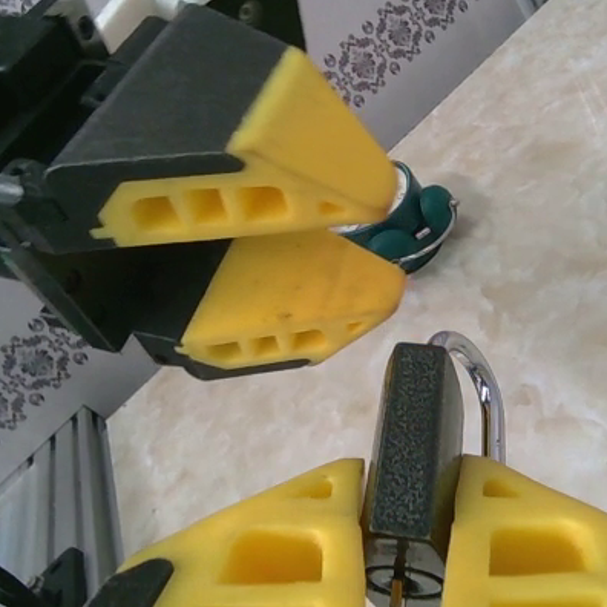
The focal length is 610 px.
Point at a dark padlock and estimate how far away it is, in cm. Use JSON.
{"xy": [411, 486], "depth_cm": 7.3}
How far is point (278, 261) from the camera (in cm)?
18.1
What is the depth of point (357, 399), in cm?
40.0
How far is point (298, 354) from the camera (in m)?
0.177
